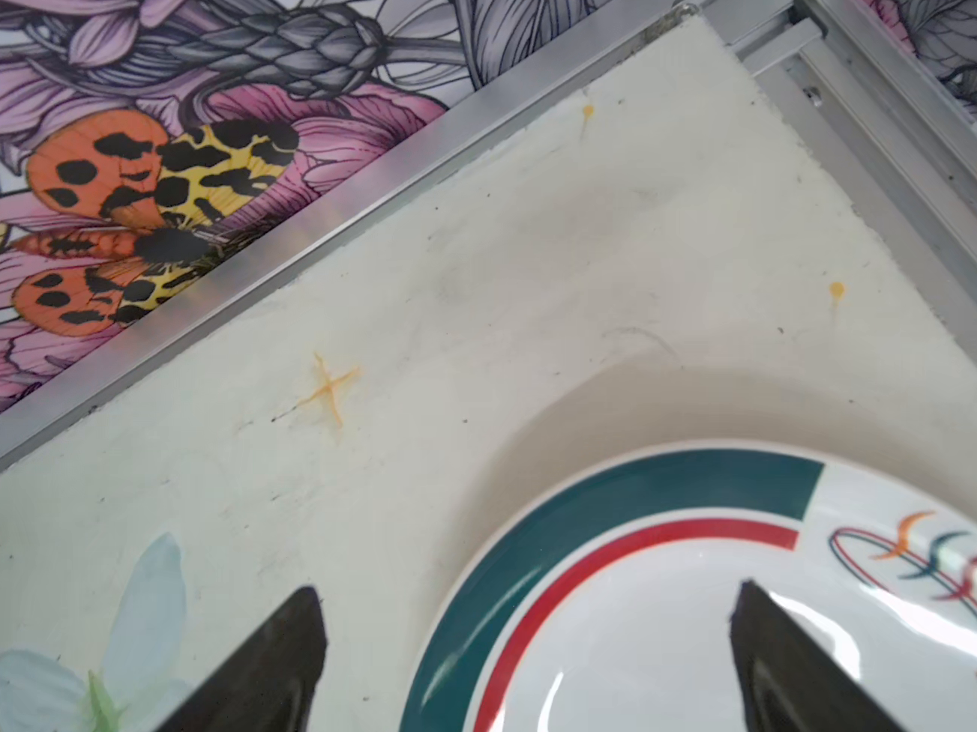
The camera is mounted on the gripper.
Advance the TCP 8 cm along its approach direction: would it remain short of the teal-rimmed plate at pixel (677, 630)? (yes/no) -> no
Is the teal-rimmed plate at pixel (677, 630) on the gripper's right or left side? -> The answer is right.
